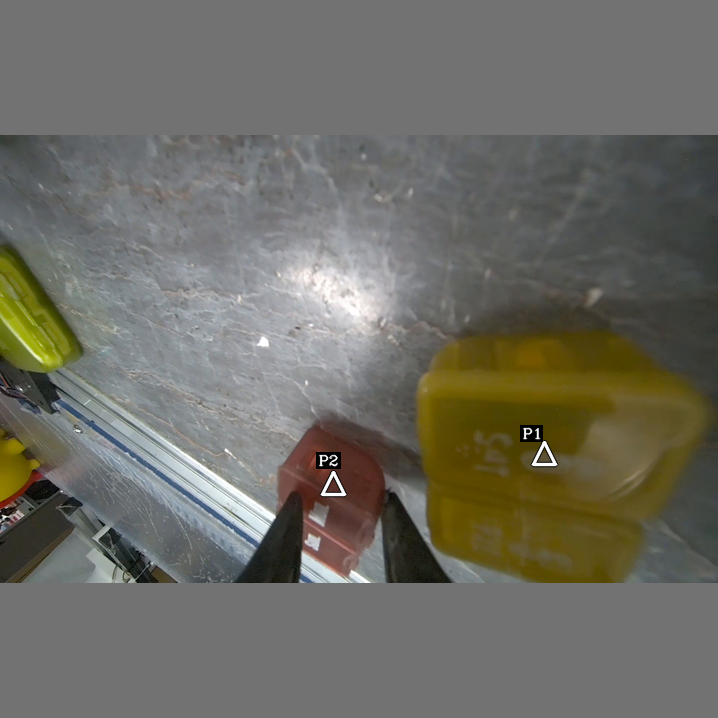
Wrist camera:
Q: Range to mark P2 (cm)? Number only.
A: 9.4
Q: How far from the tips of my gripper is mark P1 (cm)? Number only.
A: 7.0
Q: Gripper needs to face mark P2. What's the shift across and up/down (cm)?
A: 0.5 to the left, 0.7 up
